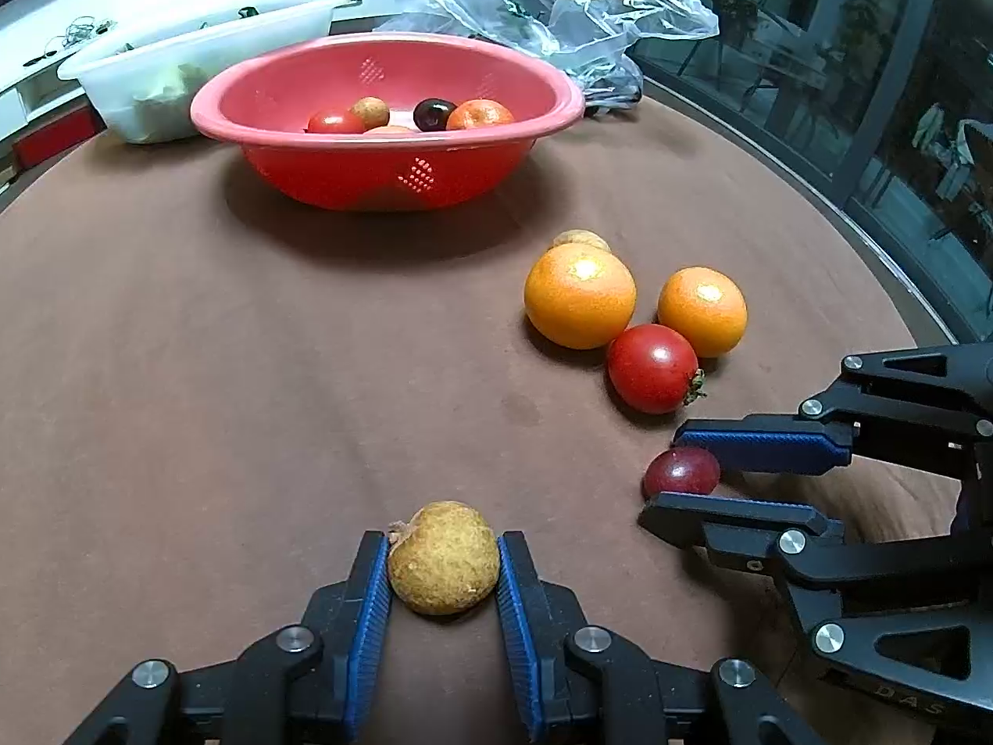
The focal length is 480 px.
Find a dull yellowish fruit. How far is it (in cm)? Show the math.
Pixel: (441, 557)
Edges: (443, 501), (443, 614)
Size in pixels = 614 − 501 = 113 px
Physical size ≈ 2.7 cm
Distance = focal length × physical size ÷ size in pixels = 480 × 2.7 ÷ 113 = 11.5 cm
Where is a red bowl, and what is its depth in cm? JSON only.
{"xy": [259, 105], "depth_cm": 21.7}
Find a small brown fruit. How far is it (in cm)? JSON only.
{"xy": [372, 112], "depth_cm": 23.9}
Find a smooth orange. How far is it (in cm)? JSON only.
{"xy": [580, 292], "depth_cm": 14.8}
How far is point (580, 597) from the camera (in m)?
0.126
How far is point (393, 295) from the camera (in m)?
0.183
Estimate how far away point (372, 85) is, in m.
0.257
